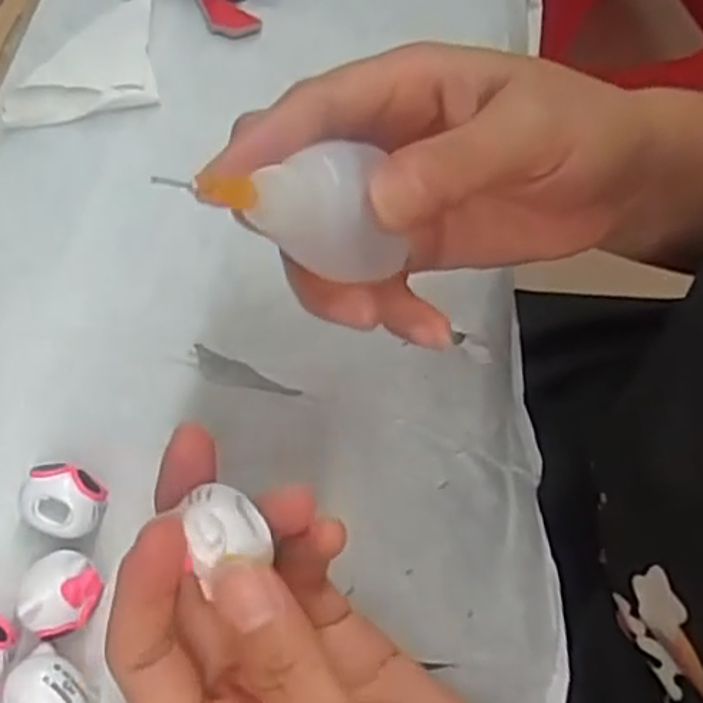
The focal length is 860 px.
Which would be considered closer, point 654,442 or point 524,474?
point 654,442

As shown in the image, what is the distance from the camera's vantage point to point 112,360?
28.8 cm

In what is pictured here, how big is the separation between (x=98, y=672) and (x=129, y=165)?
0.19 meters

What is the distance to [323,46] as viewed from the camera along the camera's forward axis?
14.74 inches

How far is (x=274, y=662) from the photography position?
0.18 metres

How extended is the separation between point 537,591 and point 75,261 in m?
0.20

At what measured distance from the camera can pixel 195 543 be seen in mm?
191

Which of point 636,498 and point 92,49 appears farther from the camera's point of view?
point 92,49

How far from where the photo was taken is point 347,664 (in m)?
0.22

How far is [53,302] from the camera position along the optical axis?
0.969 feet

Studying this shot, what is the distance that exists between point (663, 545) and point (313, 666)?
0.12 meters

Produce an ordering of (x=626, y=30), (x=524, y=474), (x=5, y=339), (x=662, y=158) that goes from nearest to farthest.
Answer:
(x=662, y=158) < (x=5, y=339) < (x=524, y=474) < (x=626, y=30)

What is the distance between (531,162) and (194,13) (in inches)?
8.30

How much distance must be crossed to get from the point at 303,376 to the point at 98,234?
96mm

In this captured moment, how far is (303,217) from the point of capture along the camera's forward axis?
0.18m

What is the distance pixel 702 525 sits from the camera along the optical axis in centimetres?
25.3

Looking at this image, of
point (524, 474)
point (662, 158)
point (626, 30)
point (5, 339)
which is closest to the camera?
point (662, 158)

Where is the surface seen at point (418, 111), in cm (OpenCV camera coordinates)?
(1.6, -6.2, 22.5)

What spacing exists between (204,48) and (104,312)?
13.5 cm

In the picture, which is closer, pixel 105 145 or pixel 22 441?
pixel 22 441

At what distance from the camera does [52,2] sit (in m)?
0.35

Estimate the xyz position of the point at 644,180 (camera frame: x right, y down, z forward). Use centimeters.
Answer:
(8.1, -4.8, 25.5)

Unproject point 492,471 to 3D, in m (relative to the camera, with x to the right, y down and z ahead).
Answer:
(0.046, 0.040, 0.304)
